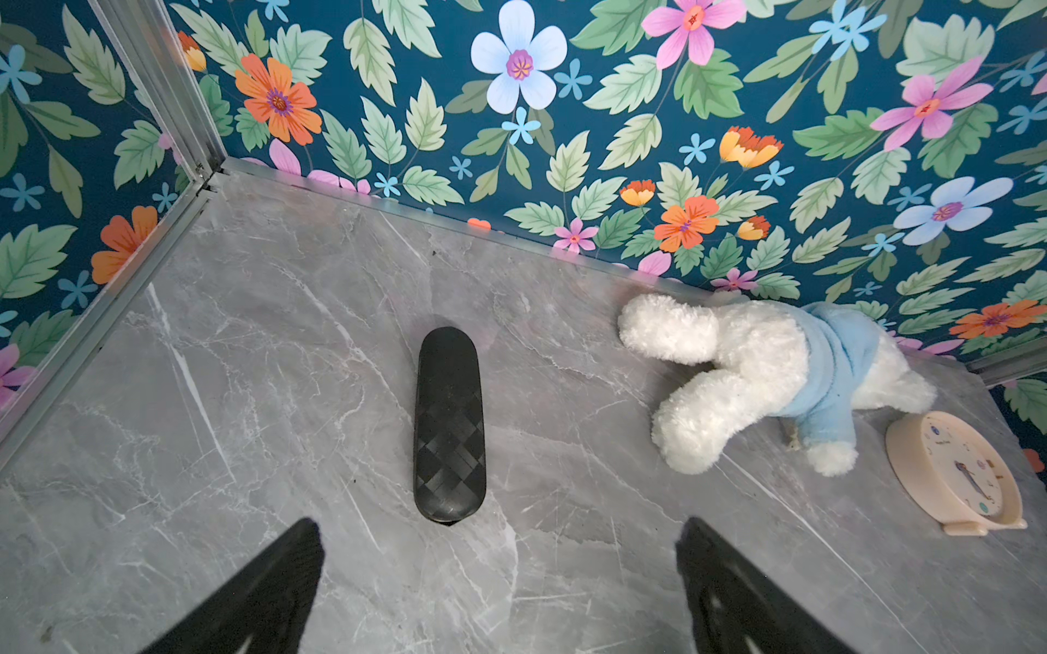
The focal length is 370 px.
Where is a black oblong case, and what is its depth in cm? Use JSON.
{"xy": [449, 407], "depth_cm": 32.2}
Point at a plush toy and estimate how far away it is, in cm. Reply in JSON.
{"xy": [808, 364], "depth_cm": 35.6}
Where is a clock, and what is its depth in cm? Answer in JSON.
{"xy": [939, 457], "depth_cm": 43.4}
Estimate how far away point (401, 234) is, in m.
0.448
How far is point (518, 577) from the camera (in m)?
0.304
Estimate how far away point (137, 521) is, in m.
0.265
